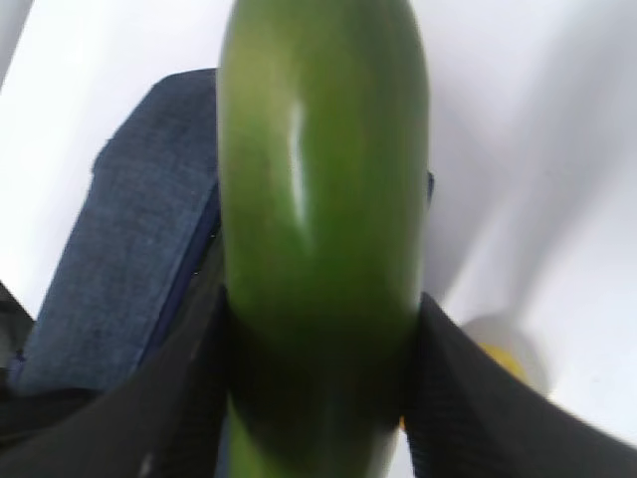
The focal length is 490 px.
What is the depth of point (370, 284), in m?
0.092
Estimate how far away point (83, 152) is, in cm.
53.3
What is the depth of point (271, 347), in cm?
9.7
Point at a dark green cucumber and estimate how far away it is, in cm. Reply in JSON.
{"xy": [323, 110], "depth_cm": 8.2}
